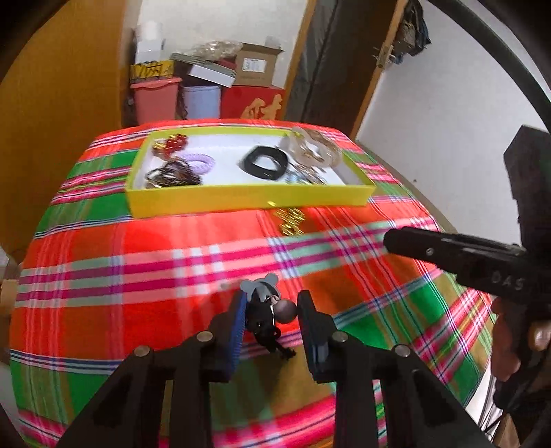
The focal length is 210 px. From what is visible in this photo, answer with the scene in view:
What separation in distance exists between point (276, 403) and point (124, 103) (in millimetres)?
878

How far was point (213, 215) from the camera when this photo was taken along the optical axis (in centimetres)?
19.5

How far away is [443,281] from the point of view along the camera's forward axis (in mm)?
205

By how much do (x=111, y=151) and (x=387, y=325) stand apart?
43.3cm

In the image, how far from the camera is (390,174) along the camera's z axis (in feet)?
1.212

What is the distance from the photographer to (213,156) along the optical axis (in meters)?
0.266

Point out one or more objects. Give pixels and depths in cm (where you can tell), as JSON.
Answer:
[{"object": "gold chain", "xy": [290, 221]}, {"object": "yellow tray", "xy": [248, 200], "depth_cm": 20.0}, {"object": "grey bead", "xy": [286, 311], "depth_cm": 11.3}]

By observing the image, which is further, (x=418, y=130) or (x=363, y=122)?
(x=363, y=122)

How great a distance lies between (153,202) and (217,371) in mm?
156

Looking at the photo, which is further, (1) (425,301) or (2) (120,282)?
(1) (425,301)

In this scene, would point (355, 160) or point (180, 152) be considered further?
point (355, 160)

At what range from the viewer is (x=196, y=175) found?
0.686 ft

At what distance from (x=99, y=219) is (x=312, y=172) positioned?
260 mm

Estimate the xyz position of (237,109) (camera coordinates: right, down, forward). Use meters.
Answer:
(-0.197, -0.713, 0.976)

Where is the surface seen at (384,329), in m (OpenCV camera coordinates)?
(0.093, 0.075, 0.149)

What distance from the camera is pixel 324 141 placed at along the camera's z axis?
26.6 cm

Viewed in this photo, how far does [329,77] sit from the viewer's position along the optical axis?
4.769 feet

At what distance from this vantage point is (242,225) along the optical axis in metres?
0.194
